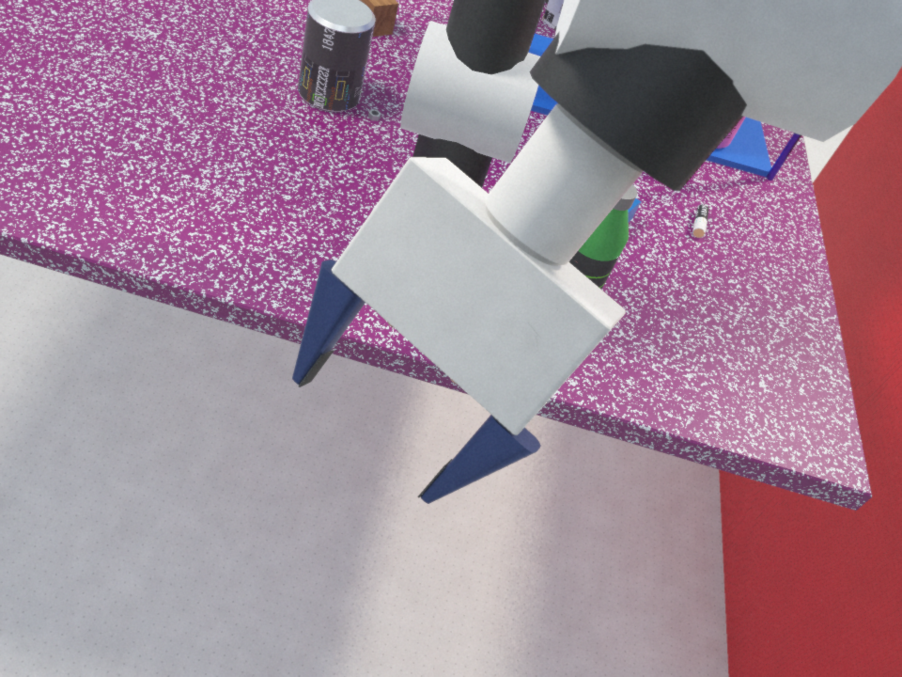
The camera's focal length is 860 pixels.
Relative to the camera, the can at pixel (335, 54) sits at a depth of ninety-four centimetres.
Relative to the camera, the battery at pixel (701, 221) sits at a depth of one hundred two centimetres.
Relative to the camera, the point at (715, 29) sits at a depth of twenty-seven centimetres.
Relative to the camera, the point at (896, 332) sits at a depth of one hundred thirty-two centimetres.
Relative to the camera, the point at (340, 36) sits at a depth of ninety-three centimetres.
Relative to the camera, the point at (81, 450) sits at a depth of one hundred fifty centimetres.
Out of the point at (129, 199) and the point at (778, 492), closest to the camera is the point at (129, 199).
